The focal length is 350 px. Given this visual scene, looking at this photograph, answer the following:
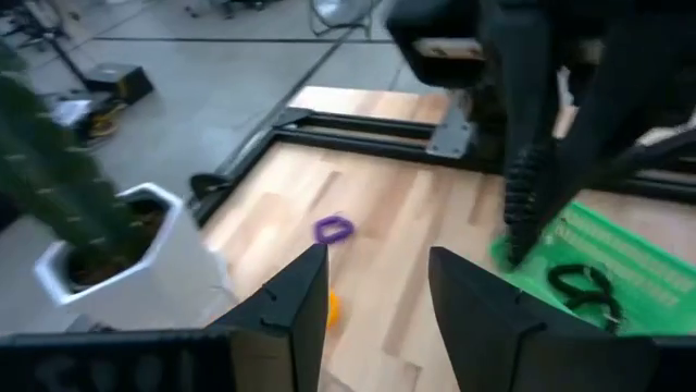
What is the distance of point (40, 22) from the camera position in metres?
3.297

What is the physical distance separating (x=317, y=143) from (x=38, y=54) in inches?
186.87

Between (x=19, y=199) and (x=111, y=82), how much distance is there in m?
3.297

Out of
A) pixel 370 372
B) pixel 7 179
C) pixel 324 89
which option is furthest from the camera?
pixel 324 89

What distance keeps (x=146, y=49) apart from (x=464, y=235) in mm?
4530

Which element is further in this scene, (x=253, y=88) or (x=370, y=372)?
(x=253, y=88)

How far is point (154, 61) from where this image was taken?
358.1 cm

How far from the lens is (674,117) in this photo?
0.135 m

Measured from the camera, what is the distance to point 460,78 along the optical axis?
208mm

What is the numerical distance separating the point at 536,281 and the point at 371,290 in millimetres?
179

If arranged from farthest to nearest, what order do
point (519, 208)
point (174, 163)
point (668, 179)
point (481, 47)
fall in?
point (174, 163) → point (668, 179) → point (481, 47) → point (519, 208)

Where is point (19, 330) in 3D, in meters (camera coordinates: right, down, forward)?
(-1.502, 0.591, 1.580)

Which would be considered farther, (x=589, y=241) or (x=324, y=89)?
(x=324, y=89)

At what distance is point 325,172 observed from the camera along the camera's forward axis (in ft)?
1.856

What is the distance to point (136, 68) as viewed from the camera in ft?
9.722

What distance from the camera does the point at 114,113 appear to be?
113.22 inches

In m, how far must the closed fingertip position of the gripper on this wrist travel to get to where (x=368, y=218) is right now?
0.374

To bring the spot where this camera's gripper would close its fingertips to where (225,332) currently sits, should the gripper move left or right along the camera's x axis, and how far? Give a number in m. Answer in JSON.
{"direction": "left", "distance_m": 0.023}

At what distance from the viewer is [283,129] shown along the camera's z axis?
2.105 feet

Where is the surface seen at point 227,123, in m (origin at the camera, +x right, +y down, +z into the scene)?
(-0.864, -0.532, 2.464)

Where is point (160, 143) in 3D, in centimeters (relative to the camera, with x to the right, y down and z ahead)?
(-132.1, -39.0, 242.7)

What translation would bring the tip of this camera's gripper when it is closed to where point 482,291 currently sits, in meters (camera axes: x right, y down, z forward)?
(0.018, 0.001, -0.034)

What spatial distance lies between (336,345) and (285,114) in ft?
1.468

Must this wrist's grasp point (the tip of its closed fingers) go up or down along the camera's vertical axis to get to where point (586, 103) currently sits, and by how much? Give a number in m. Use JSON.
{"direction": "up", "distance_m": 0.054}

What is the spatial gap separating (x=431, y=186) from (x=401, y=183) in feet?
0.140

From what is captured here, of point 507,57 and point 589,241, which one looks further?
point 589,241

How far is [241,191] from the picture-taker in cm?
56.9
